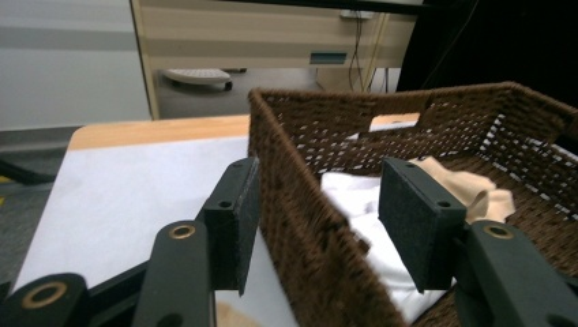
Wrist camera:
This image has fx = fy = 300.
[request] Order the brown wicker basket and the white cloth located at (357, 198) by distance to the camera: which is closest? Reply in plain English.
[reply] It's the white cloth.
